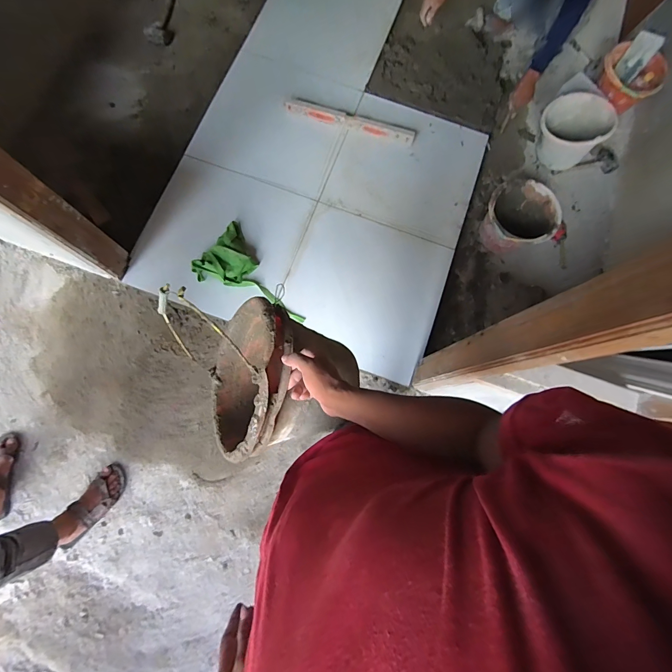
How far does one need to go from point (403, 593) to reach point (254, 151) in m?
1.758

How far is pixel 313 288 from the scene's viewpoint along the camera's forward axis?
1.417m

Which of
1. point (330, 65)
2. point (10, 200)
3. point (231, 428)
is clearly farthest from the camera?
point (330, 65)

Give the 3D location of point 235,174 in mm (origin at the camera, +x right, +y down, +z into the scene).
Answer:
(-447, -719, 1518)

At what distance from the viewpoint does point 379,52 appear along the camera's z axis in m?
1.794

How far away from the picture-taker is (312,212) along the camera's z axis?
150.3 cm

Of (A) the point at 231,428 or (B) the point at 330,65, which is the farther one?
(B) the point at 330,65

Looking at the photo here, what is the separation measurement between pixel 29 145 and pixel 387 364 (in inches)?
71.29

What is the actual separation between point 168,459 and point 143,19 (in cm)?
217.2

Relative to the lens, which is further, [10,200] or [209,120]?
[209,120]

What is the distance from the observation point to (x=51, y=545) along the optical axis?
1057 mm

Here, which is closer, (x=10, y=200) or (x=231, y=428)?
(x=231, y=428)

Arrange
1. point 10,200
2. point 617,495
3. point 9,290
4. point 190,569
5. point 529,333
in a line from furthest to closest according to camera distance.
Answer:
1. point 9,290
2. point 190,569
3. point 10,200
4. point 529,333
5. point 617,495

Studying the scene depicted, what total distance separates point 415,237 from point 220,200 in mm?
836

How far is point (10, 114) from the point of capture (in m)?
1.426

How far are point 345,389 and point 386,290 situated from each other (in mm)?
979

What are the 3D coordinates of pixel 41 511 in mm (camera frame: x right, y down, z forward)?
(-1095, 653, 1293)

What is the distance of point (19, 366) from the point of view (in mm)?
1384

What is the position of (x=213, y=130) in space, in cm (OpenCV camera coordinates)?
(-55.7, -93.9, 156.1)

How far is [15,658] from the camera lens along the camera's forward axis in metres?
1.228

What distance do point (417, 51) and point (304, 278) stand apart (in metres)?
1.470

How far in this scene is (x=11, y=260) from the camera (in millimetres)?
1490

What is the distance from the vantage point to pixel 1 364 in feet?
4.535
